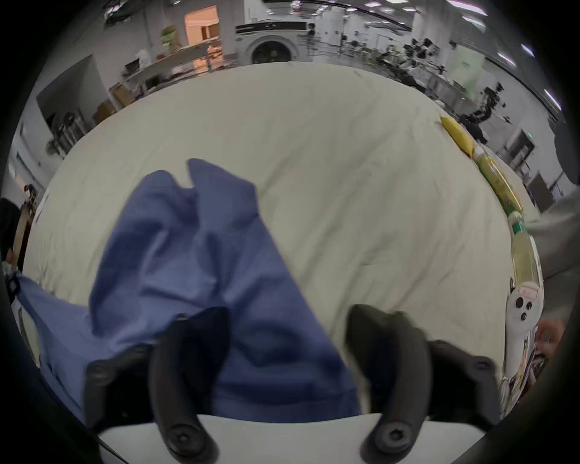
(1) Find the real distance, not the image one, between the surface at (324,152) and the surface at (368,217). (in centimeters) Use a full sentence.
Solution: The direct distance between the surface at (324,152) and the surface at (368,217) works out to 7.4 cm.
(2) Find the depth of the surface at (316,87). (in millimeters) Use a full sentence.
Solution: The surface at (316,87) appears at a camera distance of 234 mm.
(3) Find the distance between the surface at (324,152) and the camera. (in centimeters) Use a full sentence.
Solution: The camera is separated from the surface at (324,152) by 14.7 cm.
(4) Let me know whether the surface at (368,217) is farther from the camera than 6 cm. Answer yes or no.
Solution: yes
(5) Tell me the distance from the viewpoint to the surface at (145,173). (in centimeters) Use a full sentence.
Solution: The z-distance from the camera to the surface at (145,173) is 14.0 cm.
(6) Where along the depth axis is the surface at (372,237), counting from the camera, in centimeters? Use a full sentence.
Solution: The surface at (372,237) has a depth from the camera of 11.2 cm.
